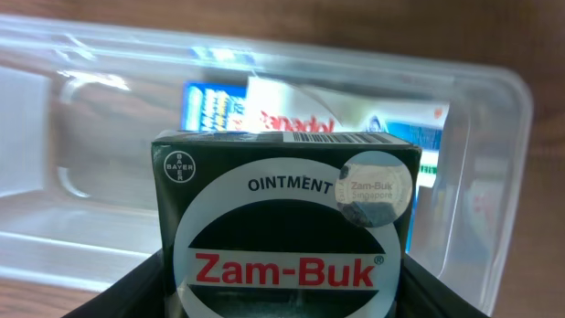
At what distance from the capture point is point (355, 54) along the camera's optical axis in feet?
0.745

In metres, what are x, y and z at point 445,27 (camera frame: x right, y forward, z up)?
(0.124, 0.222, 0.099)

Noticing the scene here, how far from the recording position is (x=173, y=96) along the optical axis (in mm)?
237

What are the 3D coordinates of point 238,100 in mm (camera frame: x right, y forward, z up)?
(-31, 209, 41)

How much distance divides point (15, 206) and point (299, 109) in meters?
0.260

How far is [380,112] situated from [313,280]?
130 mm

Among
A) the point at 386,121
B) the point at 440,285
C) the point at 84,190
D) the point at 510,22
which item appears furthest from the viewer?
the point at 84,190

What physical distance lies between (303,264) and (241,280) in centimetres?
1.6

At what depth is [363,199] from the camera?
6.9cm

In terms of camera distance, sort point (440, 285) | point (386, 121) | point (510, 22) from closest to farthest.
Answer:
point (440, 285), point (386, 121), point (510, 22)

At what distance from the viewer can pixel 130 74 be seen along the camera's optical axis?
0.237 metres

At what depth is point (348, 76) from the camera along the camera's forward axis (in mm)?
229

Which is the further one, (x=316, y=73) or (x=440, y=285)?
(x=316, y=73)

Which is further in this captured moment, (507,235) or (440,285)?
(507,235)

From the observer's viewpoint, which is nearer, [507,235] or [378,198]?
[378,198]

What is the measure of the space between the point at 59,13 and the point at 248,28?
15.1 cm

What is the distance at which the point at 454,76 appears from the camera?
22.6 cm

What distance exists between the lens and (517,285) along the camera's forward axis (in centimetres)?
24.0

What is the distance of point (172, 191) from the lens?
0.070 m

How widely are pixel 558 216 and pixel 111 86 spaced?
1.219ft

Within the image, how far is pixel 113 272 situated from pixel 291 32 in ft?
0.820

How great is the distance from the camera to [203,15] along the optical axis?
22.9 cm

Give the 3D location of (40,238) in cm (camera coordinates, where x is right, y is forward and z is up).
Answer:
(-21.0, 25.5, -6.9)
